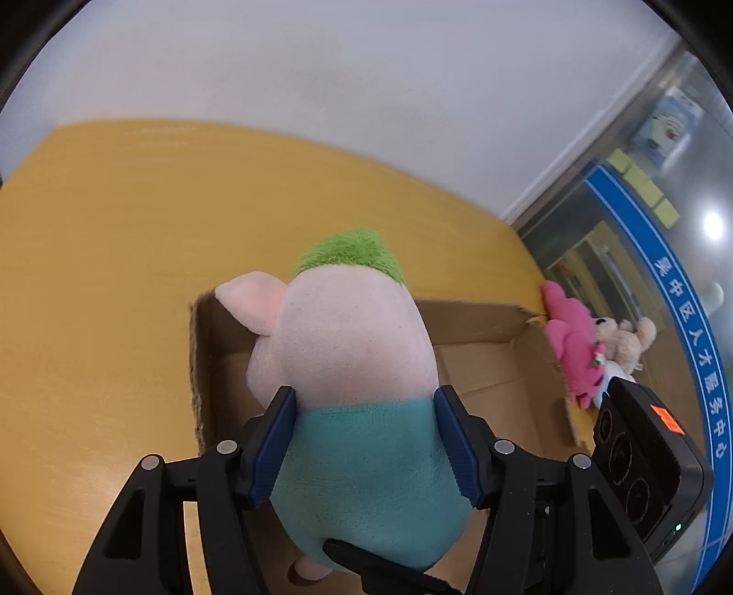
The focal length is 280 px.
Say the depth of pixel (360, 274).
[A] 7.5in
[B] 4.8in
[B]
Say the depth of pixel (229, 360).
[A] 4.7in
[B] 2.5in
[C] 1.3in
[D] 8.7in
[D]
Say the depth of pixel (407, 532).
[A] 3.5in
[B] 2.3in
[A]
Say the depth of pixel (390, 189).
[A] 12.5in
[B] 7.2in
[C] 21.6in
[C]
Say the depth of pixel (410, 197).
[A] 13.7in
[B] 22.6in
[B]
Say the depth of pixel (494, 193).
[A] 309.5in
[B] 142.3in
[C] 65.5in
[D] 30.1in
[D]
